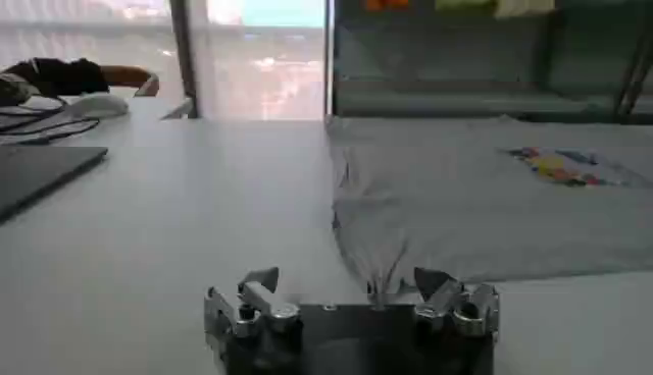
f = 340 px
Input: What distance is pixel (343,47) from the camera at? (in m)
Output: ~1.43 metres
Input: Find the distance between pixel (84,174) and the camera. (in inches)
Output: ~16 inches
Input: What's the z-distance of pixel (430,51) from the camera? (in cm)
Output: ~145 centimetres
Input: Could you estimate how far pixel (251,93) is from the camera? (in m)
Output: ~1.72 metres
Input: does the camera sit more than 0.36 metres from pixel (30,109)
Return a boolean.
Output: true
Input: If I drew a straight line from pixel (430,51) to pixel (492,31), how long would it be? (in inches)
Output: ~11 inches
